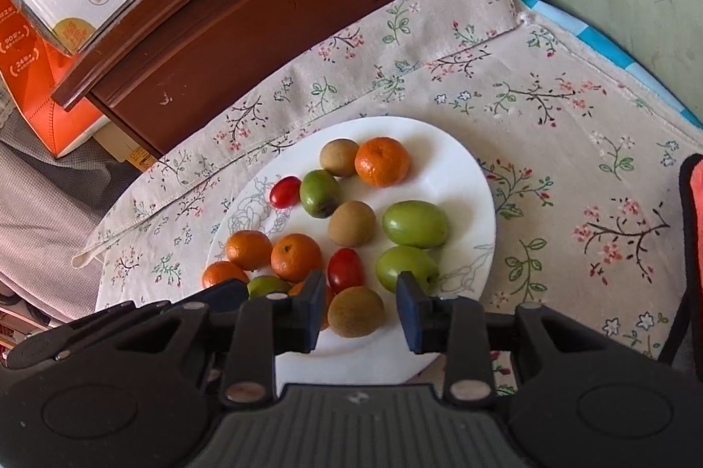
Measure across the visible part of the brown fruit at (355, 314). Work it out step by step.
Real span ≈ 2.5 cm
Opposite edges: (350, 287), (360, 337)
Apparent span = √((360 − 350)² + (337 − 287)²) = 51 px
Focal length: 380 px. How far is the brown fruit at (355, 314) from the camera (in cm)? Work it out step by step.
Depth = focal length × real span ÷ apparent span = 380 × 2.5 ÷ 51 = 18.6 cm
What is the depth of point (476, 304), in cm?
9.1
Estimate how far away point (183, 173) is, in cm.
35.9
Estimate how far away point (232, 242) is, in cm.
24.2
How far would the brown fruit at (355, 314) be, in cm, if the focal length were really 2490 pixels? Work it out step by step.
Depth = focal length × real span ÷ apparent span = 2490 × 2.5 ÷ 51 = 122.1 cm
